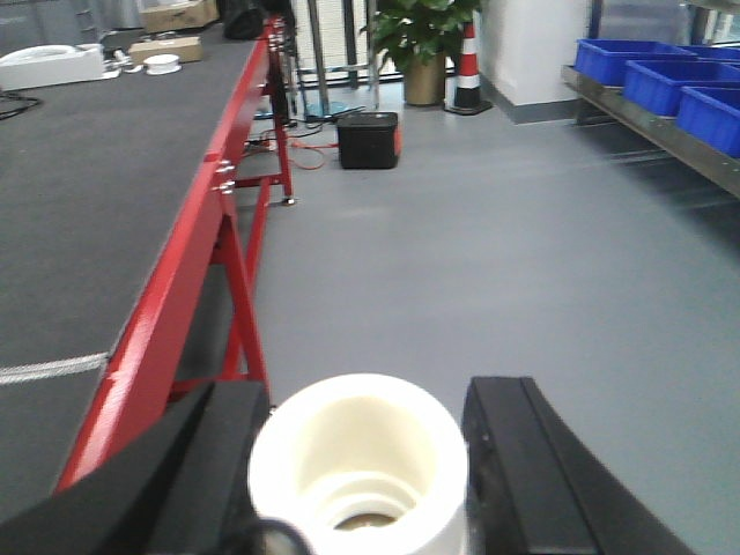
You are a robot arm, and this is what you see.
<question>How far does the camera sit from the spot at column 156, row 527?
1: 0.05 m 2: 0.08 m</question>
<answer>2</answer>
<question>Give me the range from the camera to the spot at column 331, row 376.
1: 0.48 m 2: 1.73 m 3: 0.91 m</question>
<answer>2</answer>
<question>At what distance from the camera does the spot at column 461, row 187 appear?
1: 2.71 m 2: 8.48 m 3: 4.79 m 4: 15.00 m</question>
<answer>1</answer>
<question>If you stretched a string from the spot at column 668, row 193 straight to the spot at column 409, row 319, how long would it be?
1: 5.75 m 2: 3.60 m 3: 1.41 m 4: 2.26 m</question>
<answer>3</answer>
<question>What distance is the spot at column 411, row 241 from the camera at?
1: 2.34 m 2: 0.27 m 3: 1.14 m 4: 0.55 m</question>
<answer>1</answer>
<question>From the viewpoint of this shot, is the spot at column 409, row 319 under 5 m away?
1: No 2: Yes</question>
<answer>2</answer>
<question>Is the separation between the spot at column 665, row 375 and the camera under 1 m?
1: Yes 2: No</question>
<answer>2</answer>
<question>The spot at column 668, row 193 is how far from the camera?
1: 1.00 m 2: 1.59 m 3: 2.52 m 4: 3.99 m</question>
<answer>3</answer>
